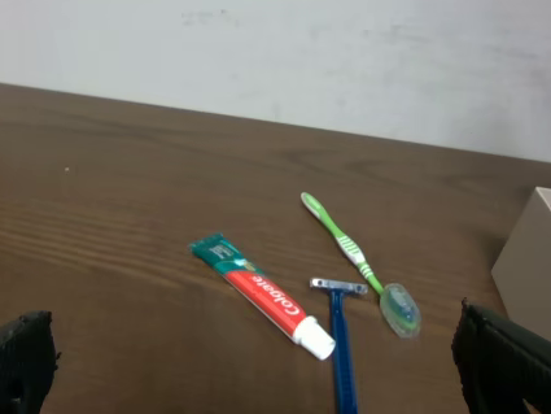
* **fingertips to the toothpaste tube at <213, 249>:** 26 cm.
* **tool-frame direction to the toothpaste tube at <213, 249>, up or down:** Down.
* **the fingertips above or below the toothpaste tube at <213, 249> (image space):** Below.
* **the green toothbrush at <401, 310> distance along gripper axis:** 17 cm.
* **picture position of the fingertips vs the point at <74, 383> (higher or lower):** Higher.
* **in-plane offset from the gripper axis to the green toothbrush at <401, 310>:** Right 11 cm, down 15 cm.
